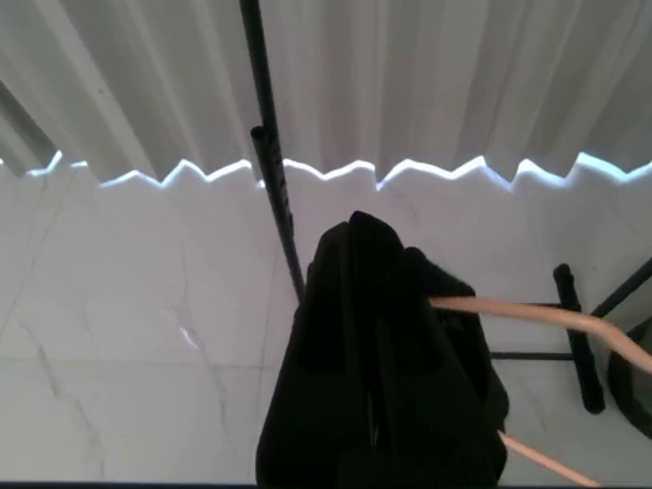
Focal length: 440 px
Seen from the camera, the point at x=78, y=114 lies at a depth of 4.5ft.
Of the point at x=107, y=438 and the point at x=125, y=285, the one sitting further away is the point at x=125, y=285.
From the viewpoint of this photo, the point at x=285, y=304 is 4.2ft away.
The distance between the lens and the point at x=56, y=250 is 4.6ft.
